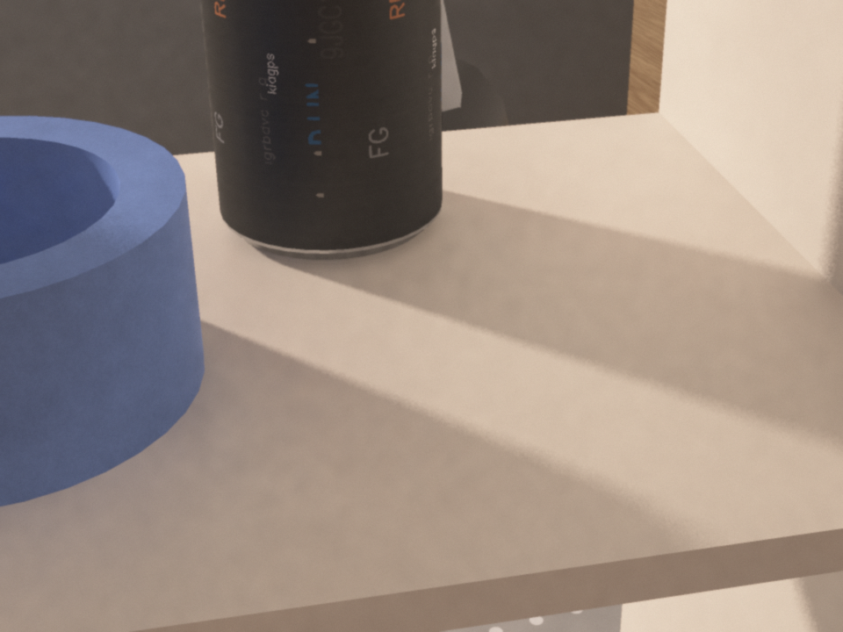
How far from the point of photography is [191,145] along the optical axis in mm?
995

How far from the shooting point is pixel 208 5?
36.4cm

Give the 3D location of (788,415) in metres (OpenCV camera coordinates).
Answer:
(0.084, 0.023, 0.314)

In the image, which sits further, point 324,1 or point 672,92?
point 672,92

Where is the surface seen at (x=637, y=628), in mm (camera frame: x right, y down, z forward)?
(90, 131, 577)

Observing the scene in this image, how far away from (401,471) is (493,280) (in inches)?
3.61

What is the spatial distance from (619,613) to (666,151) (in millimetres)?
282

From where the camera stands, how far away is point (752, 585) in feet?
1.47

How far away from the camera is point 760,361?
0.34 m

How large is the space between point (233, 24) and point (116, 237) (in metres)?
0.09

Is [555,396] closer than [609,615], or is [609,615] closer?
[555,396]

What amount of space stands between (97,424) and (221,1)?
0.12 m

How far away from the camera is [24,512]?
0.29 metres

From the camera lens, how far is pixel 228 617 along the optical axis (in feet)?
0.84

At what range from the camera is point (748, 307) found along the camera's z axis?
359 mm

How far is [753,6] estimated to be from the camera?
0.40 m

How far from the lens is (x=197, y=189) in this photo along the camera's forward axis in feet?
1.41

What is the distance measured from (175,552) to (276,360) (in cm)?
7.5

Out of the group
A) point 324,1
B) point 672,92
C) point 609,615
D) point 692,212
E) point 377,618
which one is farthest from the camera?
point 609,615

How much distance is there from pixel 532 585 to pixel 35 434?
0.11 m

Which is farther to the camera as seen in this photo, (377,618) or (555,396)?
(555,396)

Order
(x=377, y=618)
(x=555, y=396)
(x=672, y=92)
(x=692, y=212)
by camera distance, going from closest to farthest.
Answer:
(x=377, y=618) < (x=555, y=396) < (x=692, y=212) < (x=672, y=92)

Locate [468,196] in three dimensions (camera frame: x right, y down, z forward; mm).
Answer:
(14, -37, 424)
